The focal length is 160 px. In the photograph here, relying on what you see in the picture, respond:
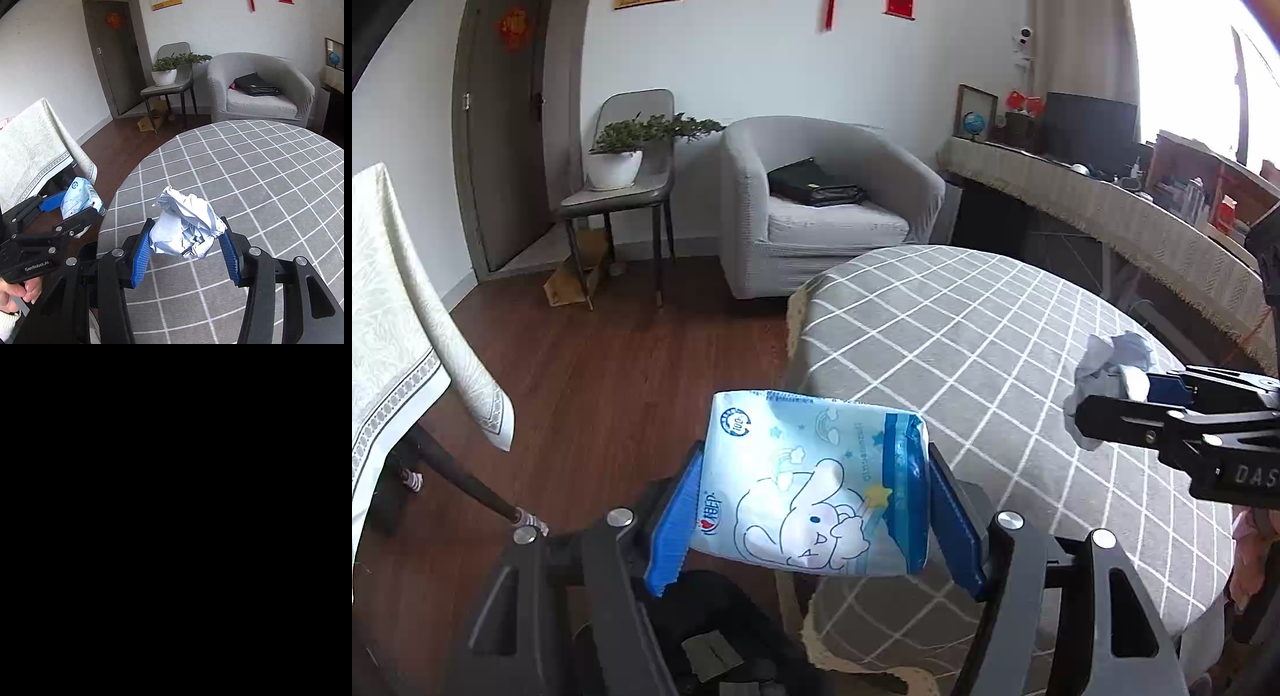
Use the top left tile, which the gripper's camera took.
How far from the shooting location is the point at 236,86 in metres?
1.095

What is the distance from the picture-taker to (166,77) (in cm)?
120.9

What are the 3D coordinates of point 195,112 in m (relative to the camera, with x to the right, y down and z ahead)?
(0.238, -0.624, 1.606)

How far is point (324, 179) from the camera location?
167mm

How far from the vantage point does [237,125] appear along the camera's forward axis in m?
0.318

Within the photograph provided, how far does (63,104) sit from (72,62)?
0.567 meters

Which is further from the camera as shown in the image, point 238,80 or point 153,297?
point 238,80

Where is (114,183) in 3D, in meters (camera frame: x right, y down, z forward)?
(-0.401, 0.080, 1.093)

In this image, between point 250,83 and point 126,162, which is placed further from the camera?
point 126,162

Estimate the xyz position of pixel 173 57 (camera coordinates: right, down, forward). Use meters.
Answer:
(-0.010, -0.963, 1.127)

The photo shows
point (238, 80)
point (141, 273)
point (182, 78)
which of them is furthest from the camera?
point (182, 78)

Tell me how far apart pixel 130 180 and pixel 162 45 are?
1.658m

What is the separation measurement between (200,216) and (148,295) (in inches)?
4.15

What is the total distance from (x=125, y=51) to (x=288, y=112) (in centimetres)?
244.6

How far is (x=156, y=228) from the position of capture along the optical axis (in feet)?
0.331

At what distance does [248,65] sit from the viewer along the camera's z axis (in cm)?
104.3

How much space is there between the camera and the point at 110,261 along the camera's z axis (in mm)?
69

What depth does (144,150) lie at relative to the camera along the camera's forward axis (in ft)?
4.356

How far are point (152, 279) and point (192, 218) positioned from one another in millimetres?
95

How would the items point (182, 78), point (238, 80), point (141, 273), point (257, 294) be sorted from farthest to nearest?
point (182, 78), point (238, 80), point (141, 273), point (257, 294)

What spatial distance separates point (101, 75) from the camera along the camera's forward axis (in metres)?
1.844

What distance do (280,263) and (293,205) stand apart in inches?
5.32
